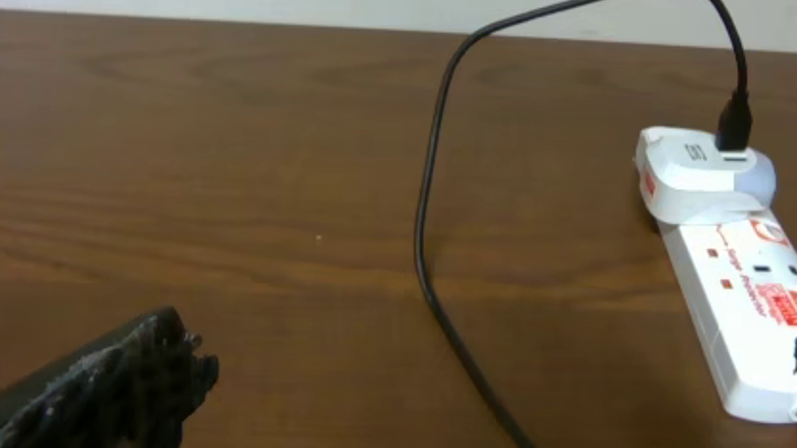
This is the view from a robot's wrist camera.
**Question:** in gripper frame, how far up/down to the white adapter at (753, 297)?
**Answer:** down 4.8 in

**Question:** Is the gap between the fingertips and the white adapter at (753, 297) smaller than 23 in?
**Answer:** yes

